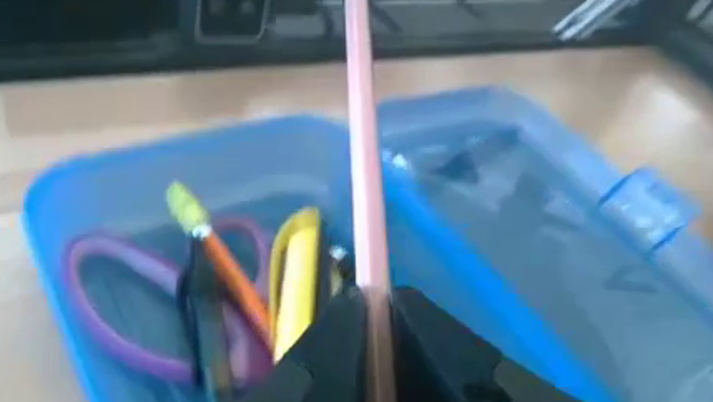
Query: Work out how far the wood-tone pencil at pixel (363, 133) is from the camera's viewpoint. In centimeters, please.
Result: 12.0 cm
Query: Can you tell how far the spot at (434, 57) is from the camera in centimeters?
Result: 41.1 cm
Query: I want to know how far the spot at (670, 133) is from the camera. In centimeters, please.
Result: 41.9 cm
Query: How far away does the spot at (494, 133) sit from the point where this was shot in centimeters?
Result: 33.8 cm
